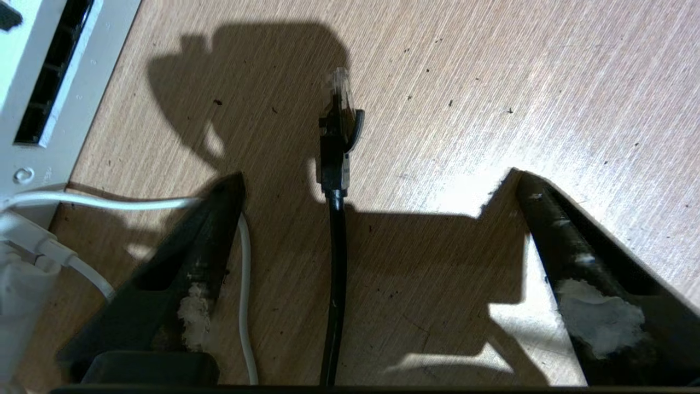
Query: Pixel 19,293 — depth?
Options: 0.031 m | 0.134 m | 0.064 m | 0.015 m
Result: 0.134 m
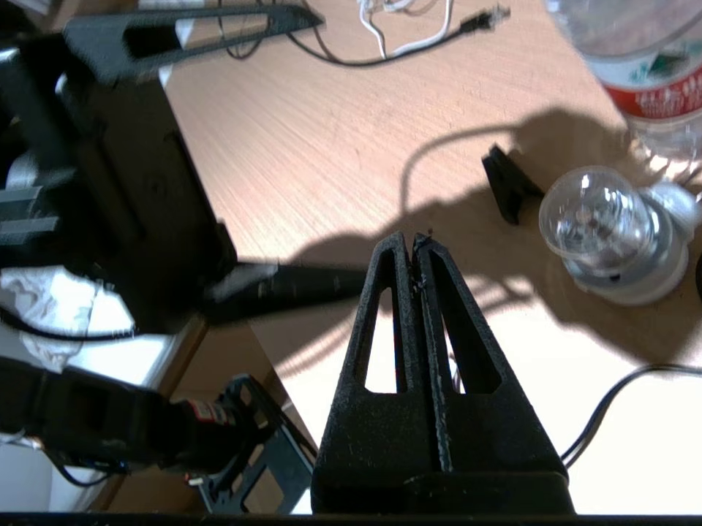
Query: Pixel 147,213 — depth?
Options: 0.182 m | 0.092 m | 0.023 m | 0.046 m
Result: 0.182 m
